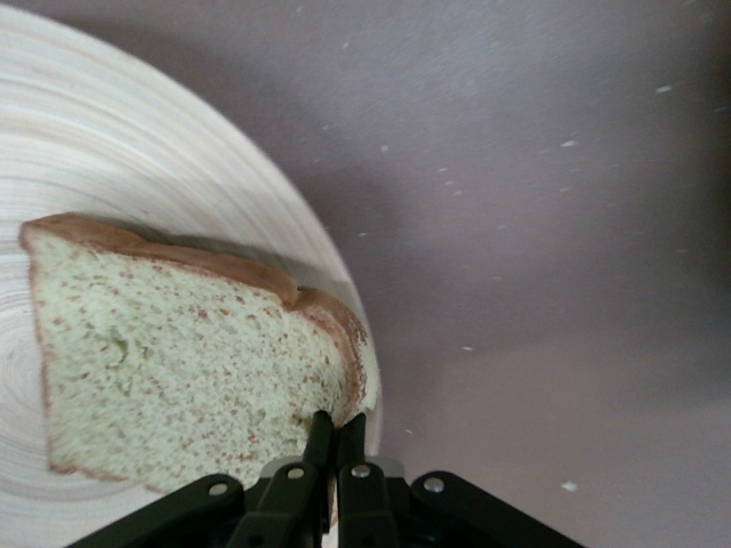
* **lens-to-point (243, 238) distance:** 164mm.
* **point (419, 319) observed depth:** 215mm.
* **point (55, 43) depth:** 134mm.
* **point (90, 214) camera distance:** 172mm.
